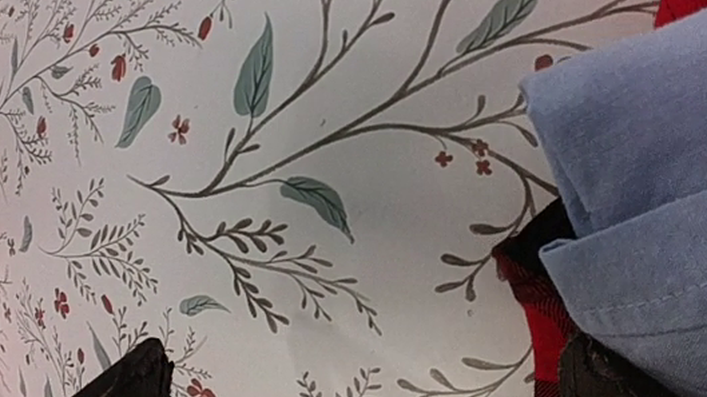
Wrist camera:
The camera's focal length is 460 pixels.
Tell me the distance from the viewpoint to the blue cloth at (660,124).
~6.6 centimeters

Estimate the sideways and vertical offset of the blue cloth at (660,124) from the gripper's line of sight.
5.0 centimeters to the right, then 6.0 centimeters up

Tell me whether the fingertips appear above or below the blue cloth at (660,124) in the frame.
below

